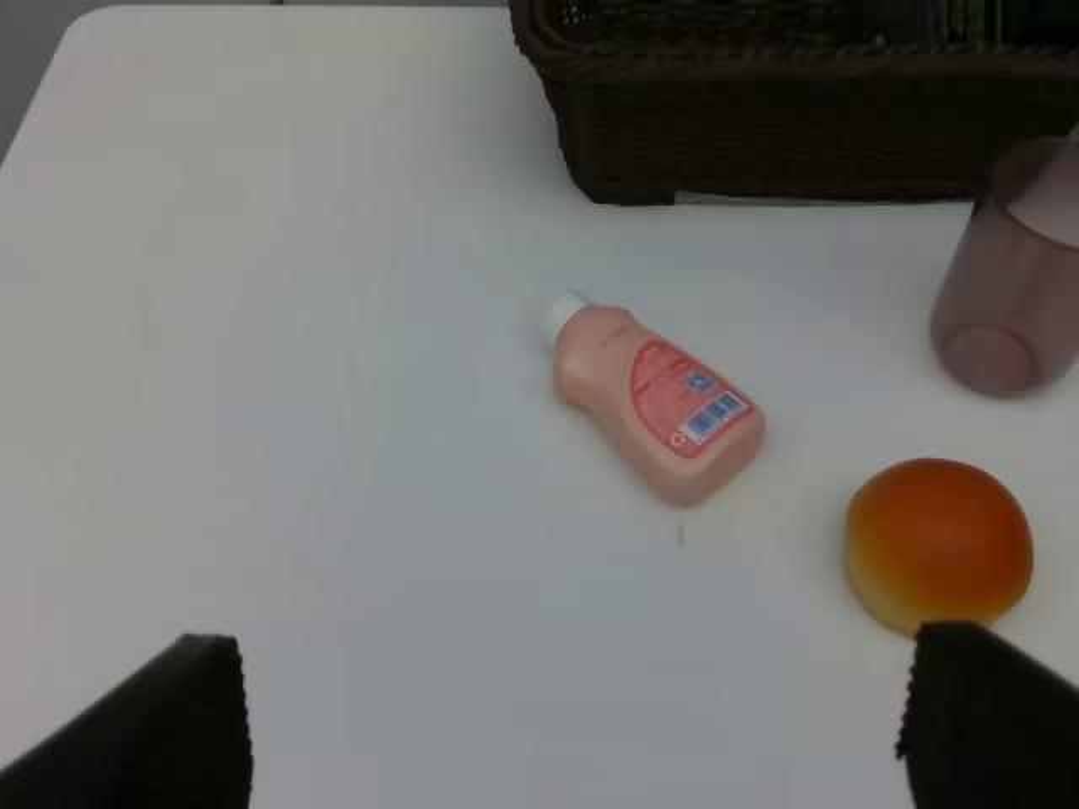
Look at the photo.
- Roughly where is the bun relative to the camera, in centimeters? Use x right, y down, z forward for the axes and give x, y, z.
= (14.1, 5.3, 36.3)
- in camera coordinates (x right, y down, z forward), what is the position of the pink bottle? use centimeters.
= (5.6, 0.7, 41.0)
